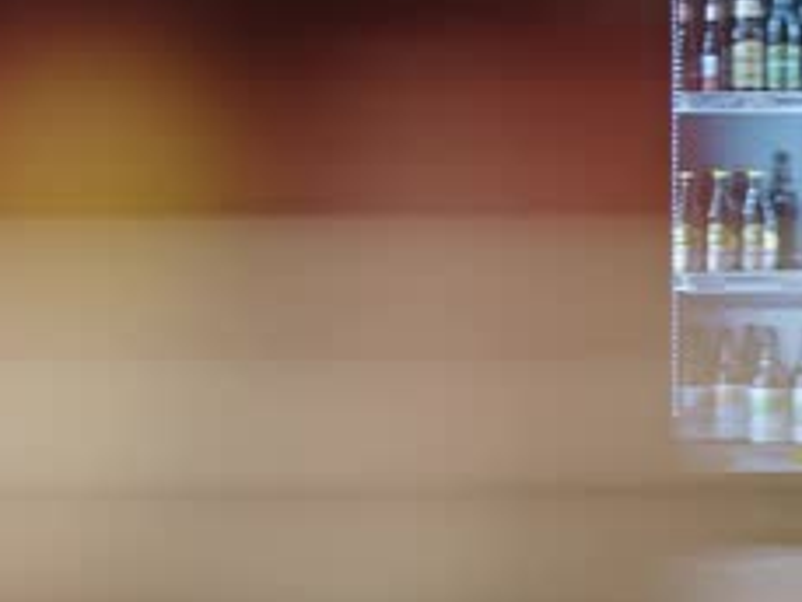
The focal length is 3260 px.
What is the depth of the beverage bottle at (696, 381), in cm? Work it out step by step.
Edges: (694, 323), (694, 441)
Physical size ≈ 33.0 cm
Size in pixels = 441 - 323 = 118 px
Depth = focal length · physical size / size in pixels = 3260 · 33.0 / 118 = 911.7 cm
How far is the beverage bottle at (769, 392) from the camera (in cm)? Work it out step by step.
Edges: (767, 328), (767, 443)
Physical size ≈ 31.6 cm
Size in pixels = 443 - 328 = 115 px
Depth = focal length · physical size / size in pixels = 3260 · 31.6 / 115 = 895.8 cm
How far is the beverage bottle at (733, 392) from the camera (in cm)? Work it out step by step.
Edges: (730, 331), (729, 441)
Physical size ≈ 30.4 cm
Size in pixels = √((730 - 729)² + (441 - 331)²) = 110 px
Depth = focal length · physical size / size in pixels = 3260 · 30.4 / 110 = 900.9 cm
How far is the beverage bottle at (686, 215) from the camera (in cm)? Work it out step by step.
Edges: (688, 169), (685, 274)
Physical size ≈ 29.0 cm
Size in pixels = √((688 - 685)² + (274 - 169)²) = 105 px
Depth = focal length · physical size / size in pixels = 3260 · 29.0 / 105 = 900.4 cm
